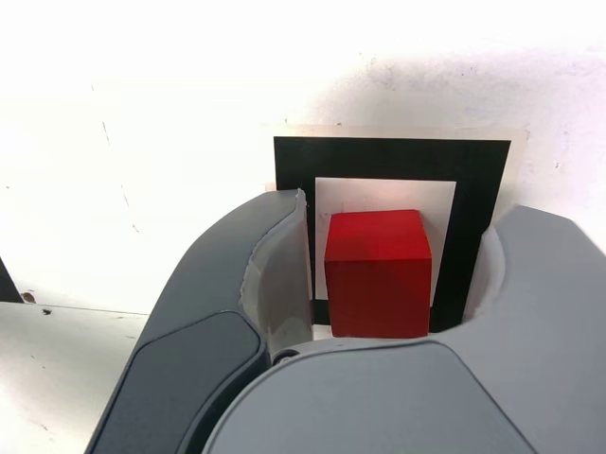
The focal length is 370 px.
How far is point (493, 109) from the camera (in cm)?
14.3
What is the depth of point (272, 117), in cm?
15.7
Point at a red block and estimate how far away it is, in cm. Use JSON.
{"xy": [377, 257], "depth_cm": 14.0}
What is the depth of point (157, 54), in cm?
15.0
